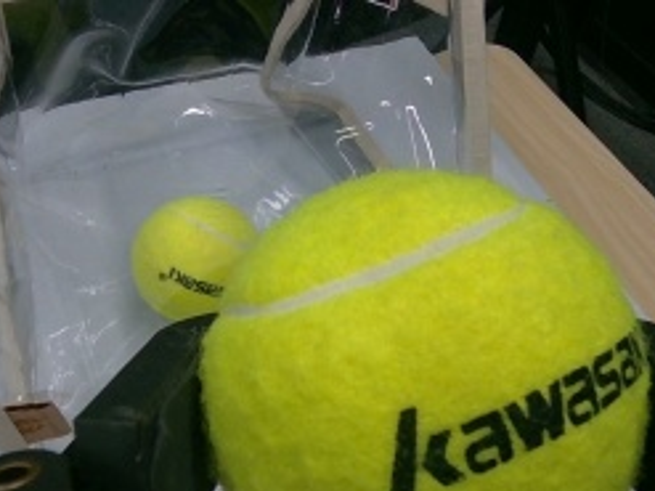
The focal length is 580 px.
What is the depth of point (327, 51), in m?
0.433
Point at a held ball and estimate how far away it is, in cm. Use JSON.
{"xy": [428, 399], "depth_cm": 6.7}
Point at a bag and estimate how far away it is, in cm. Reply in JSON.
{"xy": [3, 240], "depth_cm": 34.2}
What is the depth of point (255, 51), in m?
0.386
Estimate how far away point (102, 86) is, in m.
0.358
